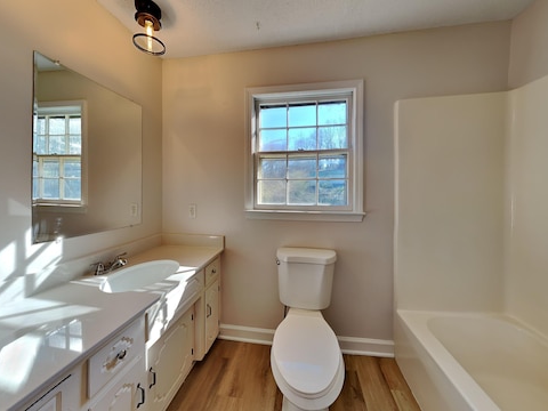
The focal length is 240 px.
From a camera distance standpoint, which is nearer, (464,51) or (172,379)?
(172,379)

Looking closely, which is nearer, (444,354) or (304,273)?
(444,354)

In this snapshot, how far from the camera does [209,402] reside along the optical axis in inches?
54.8

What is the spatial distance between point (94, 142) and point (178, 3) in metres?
0.97

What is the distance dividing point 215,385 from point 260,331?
0.50 metres

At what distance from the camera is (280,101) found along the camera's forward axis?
1.93m

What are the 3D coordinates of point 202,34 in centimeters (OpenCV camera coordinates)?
(-50, -122, 169)

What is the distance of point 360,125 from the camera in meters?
1.72

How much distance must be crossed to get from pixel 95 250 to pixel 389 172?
2.01m

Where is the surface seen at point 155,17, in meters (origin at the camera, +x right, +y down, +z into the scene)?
(-0.72, -1.15, 1.46)

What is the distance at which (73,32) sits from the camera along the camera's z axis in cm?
130

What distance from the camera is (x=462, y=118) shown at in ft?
5.07

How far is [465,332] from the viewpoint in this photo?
148cm

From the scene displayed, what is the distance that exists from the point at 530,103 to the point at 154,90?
2.57m

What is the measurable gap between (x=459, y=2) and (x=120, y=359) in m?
2.55

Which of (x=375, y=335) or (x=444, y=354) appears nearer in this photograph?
(x=444, y=354)

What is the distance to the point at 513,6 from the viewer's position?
1421 millimetres

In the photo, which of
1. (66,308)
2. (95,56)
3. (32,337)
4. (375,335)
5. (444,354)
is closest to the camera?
(32,337)

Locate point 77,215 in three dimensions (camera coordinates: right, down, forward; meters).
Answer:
(-1.07, 0.05, 1.32)

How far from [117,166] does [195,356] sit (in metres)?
1.37

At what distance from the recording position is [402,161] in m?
1.64

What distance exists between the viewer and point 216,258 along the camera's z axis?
187cm

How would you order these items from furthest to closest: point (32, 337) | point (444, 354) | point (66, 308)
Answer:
1. point (444, 354)
2. point (66, 308)
3. point (32, 337)
